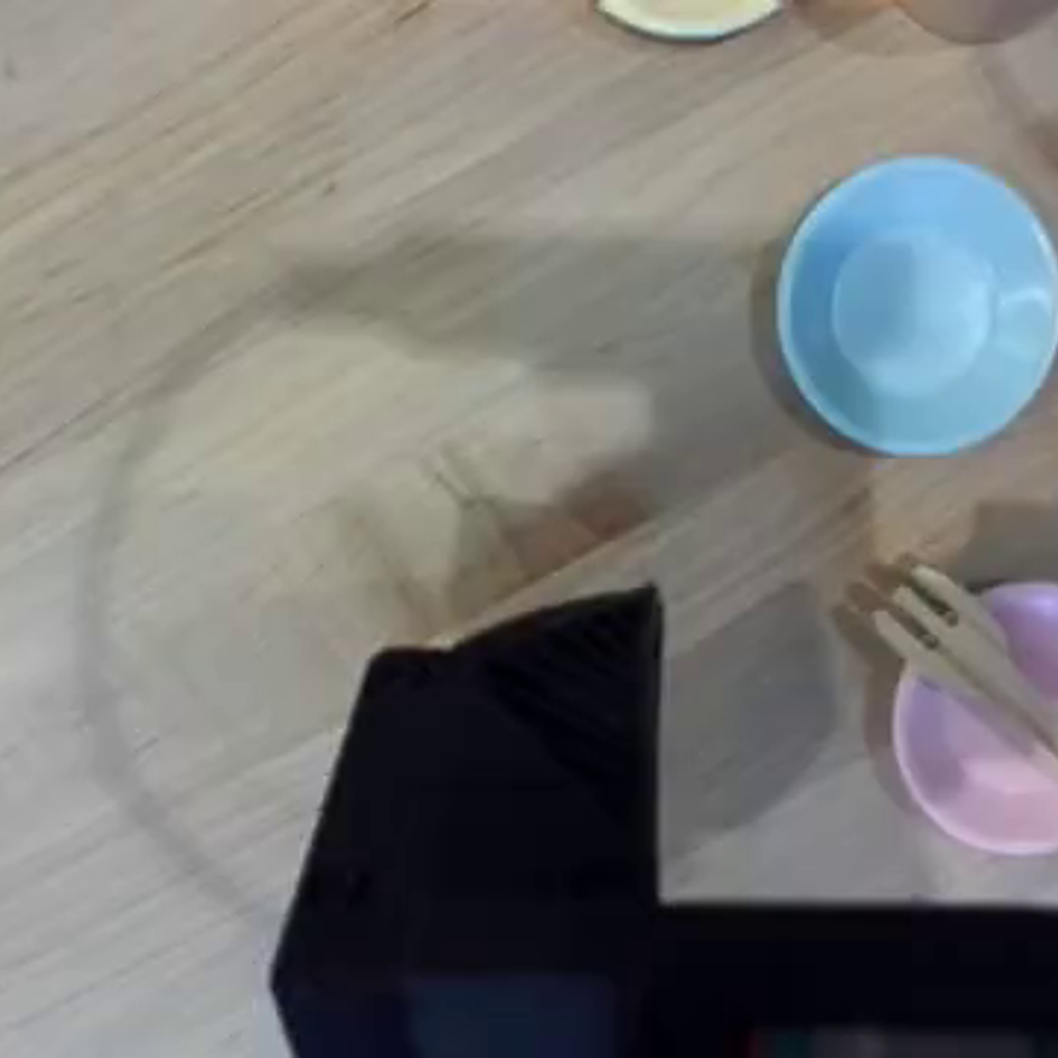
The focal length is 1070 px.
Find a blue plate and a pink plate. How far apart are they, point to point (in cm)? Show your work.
Blue plate: at (918, 304), depth ~ 29.7 cm
Pink plate: at (1006, 789), depth ~ 31.4 cm
Offset in the image plane ~ 14.2 cm
Depth offset = 31.4 - 29.7 = 1.7 cm
Straight-line distance = sqrt(offset in the image plane**2 + depth offset**2) = sqrt(14.2**2 + 1.7**2) = 14.3 cm
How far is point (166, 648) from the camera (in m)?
0.294
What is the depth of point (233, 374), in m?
0.287
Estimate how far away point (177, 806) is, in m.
0.299
